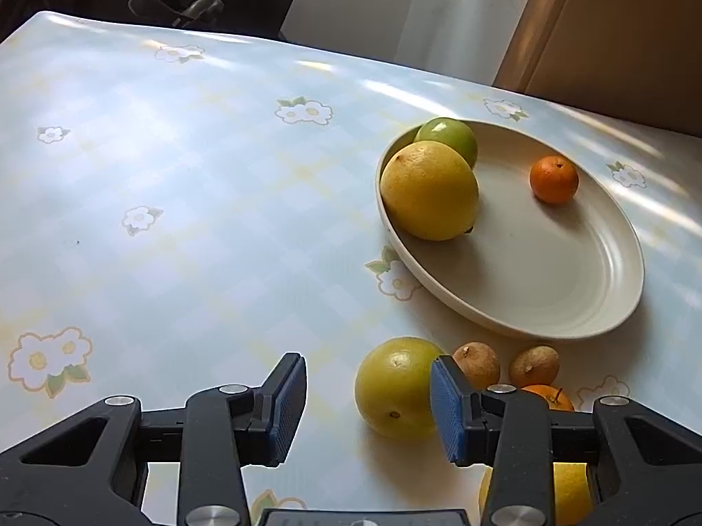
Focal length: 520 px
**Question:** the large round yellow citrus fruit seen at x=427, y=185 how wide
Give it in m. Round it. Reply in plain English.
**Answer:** The large round yellow citrus fruit seen at x=427, y=185 is approximately 0.06 metres in width.

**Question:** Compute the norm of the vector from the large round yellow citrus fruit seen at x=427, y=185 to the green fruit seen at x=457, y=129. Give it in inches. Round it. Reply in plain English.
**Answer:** The vector from the large round yellow citrus fruit seen at x=427, y=185 to the green fruit seen at x=457, y=129 has a length of 3 inches.

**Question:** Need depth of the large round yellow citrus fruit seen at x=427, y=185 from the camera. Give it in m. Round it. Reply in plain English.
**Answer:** In camera coordinates, the large round yellow citrus fruit seen at x=427, y=185 has a depth of 0.29 metres.

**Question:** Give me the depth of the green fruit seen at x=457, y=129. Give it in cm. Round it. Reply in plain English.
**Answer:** Along the camera's viewing axis, the green fruit seen at x=457, y=129 is 34 centimetres out.

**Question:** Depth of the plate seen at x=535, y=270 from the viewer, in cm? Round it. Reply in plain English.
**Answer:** The z-distance from the camera to the plate seen at x=535, y=270 is 33 centimetres.

